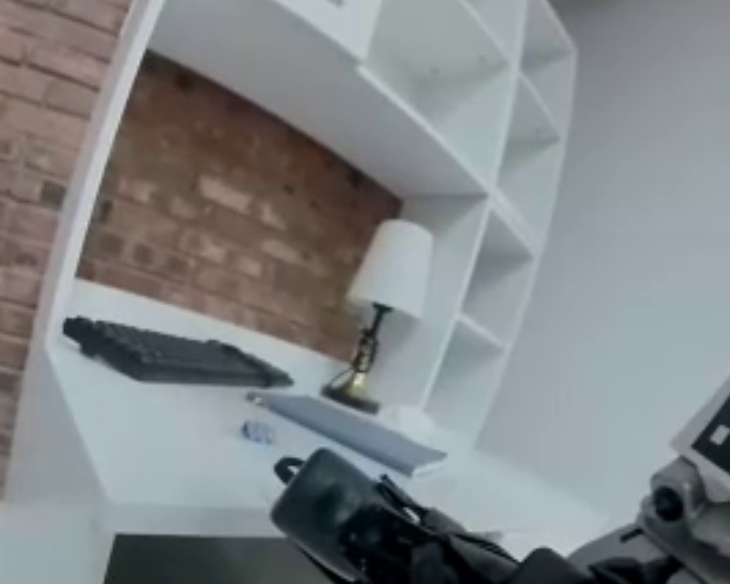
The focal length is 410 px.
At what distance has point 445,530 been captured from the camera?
149 mm

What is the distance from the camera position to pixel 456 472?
536 millimetres

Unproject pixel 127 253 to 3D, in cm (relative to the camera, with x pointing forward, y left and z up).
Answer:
(70.5, 42.5, 9.4)

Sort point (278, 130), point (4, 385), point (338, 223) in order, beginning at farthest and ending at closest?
point (338, 223) → point (278, 130) → point (4, 385)

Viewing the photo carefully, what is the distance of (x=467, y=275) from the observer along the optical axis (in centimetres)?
92.1

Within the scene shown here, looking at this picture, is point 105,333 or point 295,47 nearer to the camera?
point 105,333

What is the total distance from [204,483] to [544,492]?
0.796 m

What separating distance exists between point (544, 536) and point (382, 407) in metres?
0.473

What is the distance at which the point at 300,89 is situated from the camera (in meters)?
0.741

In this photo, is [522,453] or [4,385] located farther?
[522,453]

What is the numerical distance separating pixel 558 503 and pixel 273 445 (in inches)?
26.22

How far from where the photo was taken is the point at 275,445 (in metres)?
0.297

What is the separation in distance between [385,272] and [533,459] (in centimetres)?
70.8

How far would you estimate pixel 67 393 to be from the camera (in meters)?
0.219

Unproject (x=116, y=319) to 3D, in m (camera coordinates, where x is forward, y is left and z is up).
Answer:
(0.619, 0.406, -0.027)

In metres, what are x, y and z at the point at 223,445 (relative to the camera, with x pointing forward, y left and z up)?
(0.244, 0.087, -0.097)

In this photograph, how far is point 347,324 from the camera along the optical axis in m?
1.118

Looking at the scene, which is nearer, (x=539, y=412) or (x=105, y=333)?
(x=105, y=333)

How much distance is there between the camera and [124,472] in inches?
5.66

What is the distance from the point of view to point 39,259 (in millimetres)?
590

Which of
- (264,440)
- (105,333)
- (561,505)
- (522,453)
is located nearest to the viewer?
(264,440)

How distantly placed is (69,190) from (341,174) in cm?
63.3

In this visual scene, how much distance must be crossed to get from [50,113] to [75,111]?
4.4 centimetres
